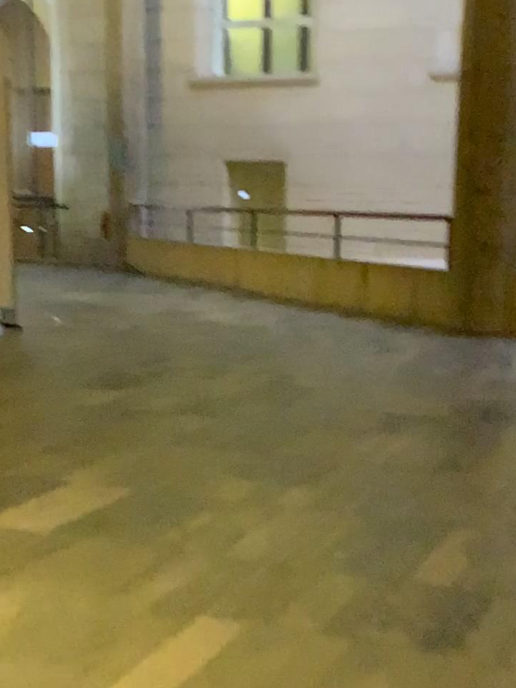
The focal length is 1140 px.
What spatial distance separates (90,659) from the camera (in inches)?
102

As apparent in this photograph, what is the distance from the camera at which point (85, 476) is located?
425 centimetres

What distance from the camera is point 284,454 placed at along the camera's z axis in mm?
4585

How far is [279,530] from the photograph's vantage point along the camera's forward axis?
11.8 feet

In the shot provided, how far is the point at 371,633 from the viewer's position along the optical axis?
2770 mm

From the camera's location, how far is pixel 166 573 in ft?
10.4

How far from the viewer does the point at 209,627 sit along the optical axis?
9.14 ft

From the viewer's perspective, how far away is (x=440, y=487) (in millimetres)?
4101
